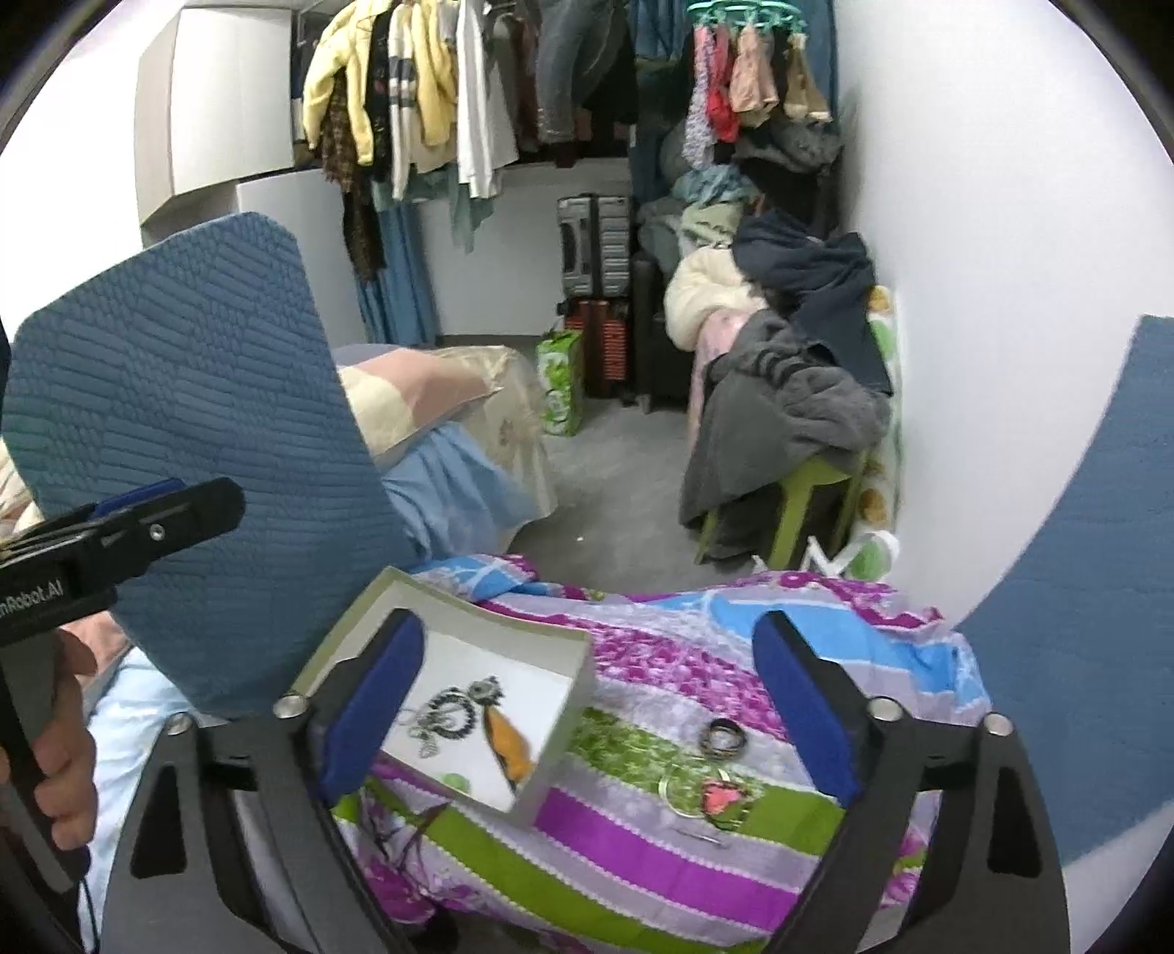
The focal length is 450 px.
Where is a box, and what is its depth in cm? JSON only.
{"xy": [560, 352], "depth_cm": 148.0}
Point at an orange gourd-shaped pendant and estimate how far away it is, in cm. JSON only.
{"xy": [507, 743], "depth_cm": 38.8}
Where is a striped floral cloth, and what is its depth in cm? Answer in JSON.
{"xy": [609, 872], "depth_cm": 28.9}
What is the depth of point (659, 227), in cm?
141.1
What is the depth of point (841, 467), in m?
0.722
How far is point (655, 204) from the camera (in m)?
1.545
